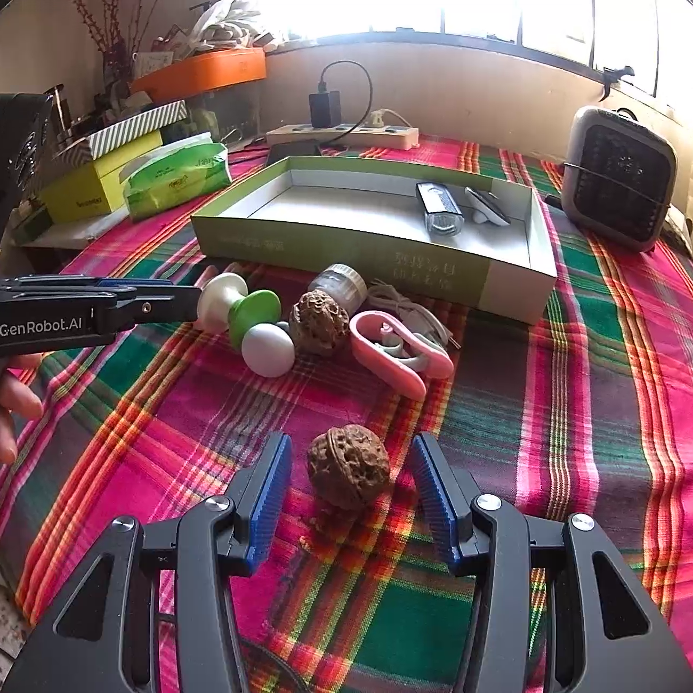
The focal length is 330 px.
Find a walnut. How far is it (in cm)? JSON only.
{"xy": [346, 460], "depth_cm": 10.3}
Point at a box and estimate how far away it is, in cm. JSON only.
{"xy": [308, 212], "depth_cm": 26.4}
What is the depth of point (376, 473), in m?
0.10
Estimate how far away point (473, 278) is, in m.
0.16
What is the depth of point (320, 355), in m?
0.16
